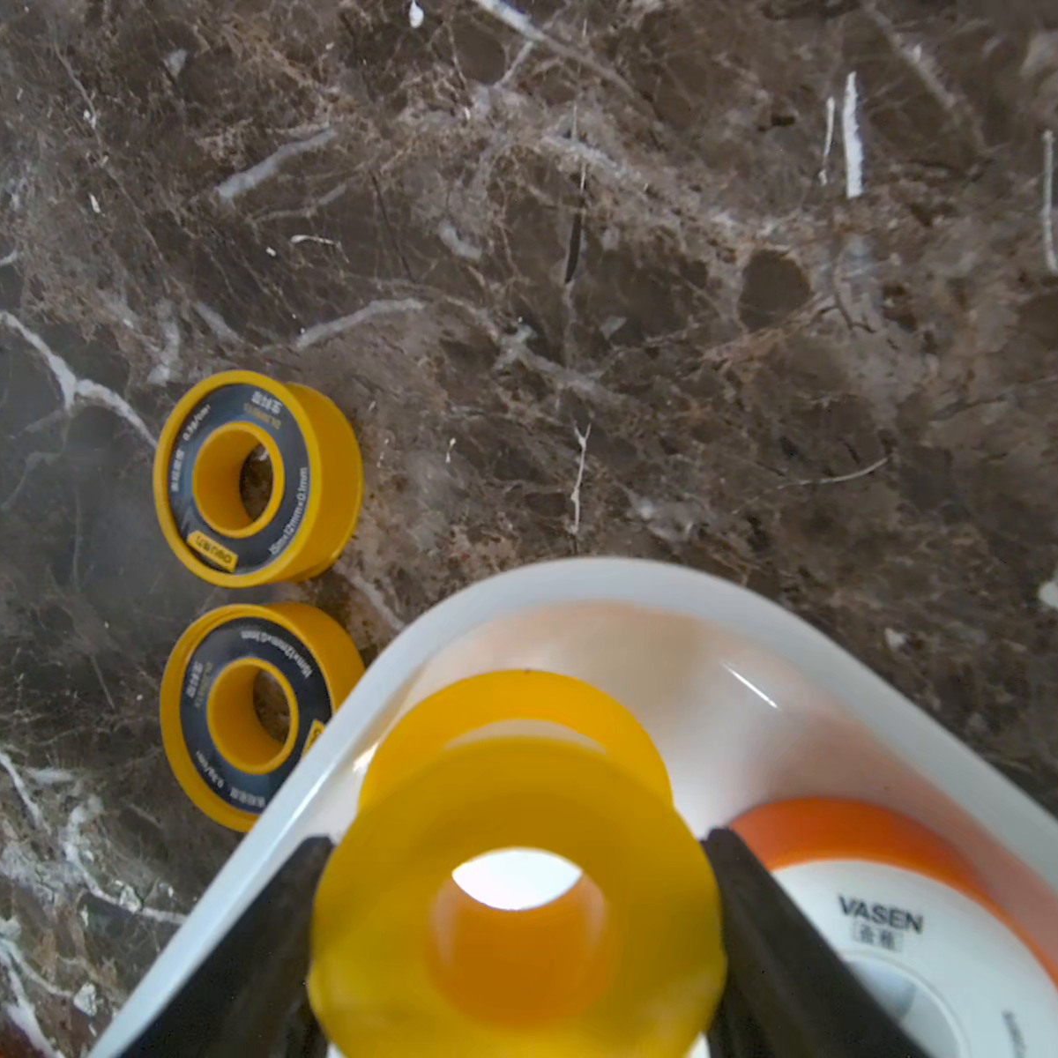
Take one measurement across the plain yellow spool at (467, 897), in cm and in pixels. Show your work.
Physical size ≈ 5.2 cm
Opposite edges: (316, 897), (718, 897)
Size in the image = 718 - 316 = 402 px
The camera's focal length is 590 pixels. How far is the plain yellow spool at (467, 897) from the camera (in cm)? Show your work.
Depth = focal length · physical size / size in the image = 590 · 5.2 / 402 = 7.6 cm
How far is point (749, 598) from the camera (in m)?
0.079
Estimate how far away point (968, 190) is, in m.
0.129
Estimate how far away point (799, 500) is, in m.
0.138
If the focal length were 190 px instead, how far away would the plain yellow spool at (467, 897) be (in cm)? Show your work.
Depth = focal length · physical size / size in the image = 190 · 5.2 / 402 = 2.5 cm
